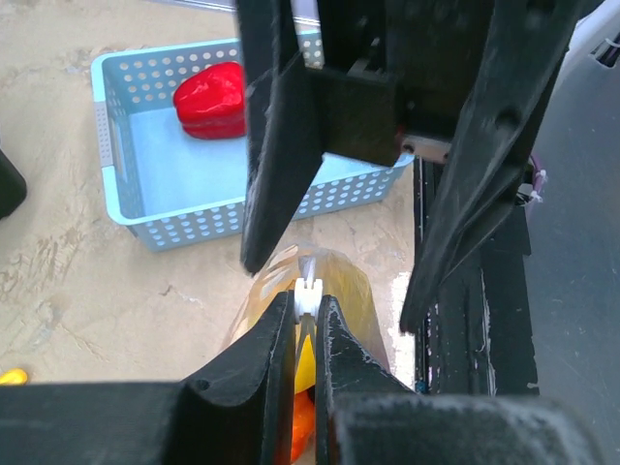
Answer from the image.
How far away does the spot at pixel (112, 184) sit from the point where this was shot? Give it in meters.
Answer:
about 0.379m
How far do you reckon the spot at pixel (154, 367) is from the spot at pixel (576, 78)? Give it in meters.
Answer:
about 0.690m
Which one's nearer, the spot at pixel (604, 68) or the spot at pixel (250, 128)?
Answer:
the spot at pixel (250, 128)
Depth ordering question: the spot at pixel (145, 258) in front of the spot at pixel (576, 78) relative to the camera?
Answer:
yes
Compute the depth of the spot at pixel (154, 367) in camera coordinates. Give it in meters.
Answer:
about 0.391m
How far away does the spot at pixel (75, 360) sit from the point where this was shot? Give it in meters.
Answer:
about 0.389m
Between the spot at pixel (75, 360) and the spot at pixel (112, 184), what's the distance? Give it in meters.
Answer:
about 0.165m
